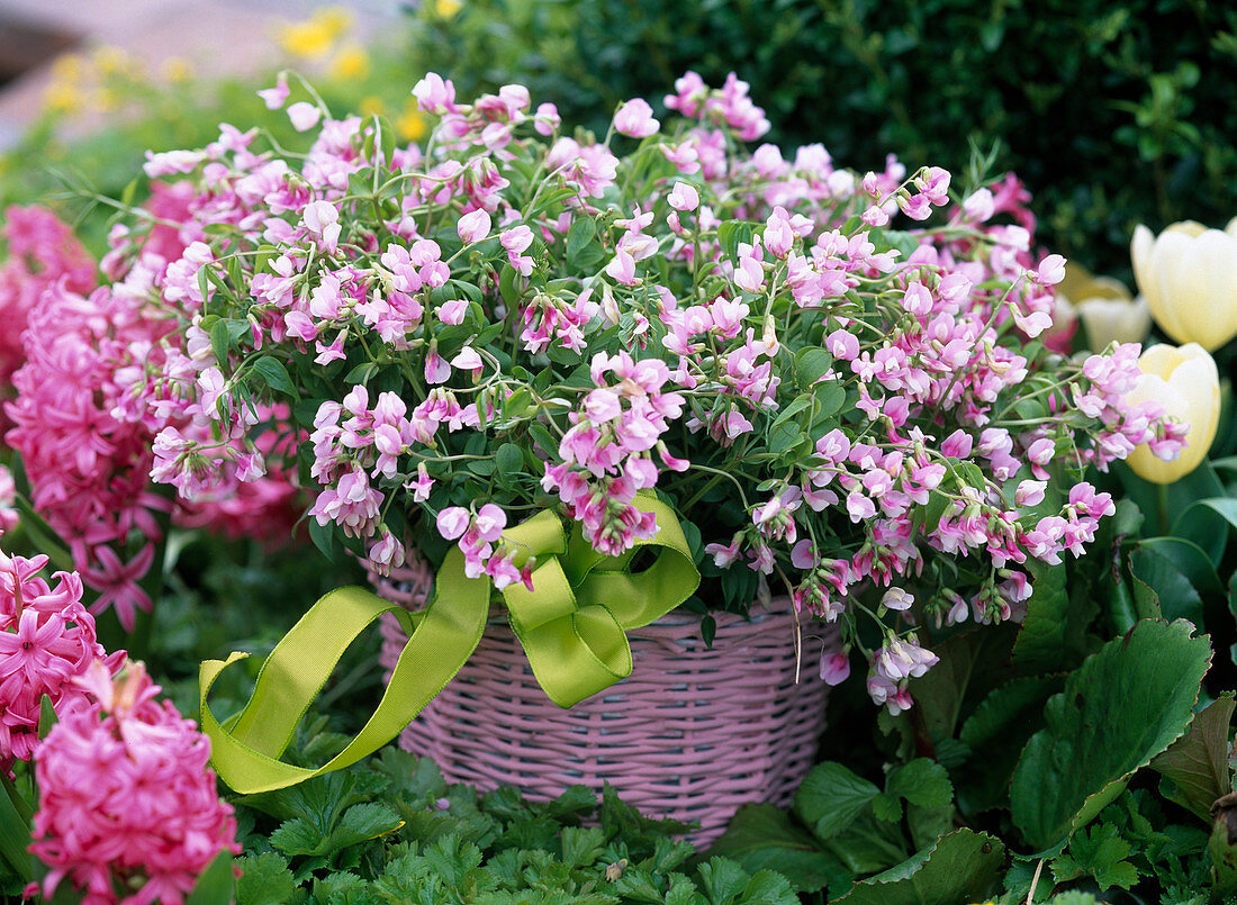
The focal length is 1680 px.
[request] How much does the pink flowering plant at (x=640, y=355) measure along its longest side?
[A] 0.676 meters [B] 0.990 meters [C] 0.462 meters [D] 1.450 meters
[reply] C
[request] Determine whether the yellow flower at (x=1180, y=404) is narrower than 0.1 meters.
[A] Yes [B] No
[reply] A
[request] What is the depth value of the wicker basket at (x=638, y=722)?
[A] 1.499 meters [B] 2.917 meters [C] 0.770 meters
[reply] C
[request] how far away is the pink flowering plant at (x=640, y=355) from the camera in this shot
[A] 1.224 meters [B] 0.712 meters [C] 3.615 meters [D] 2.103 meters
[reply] B
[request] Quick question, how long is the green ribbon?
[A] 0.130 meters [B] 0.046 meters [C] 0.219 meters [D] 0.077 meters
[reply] C
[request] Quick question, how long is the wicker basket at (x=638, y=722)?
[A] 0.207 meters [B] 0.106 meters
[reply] A
